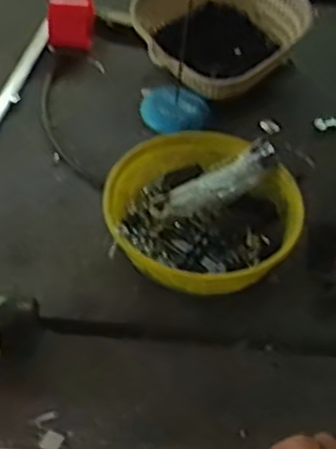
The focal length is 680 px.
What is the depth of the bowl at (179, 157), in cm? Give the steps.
Edges: (102, 213), (306, 213)
Physical span ≈ 20.5 cm
Span in the image = 306 - 102 = 204 px
Depth = focal length × physical span / span in the image = 680 × 20.5 / 204 = 68.3 cm
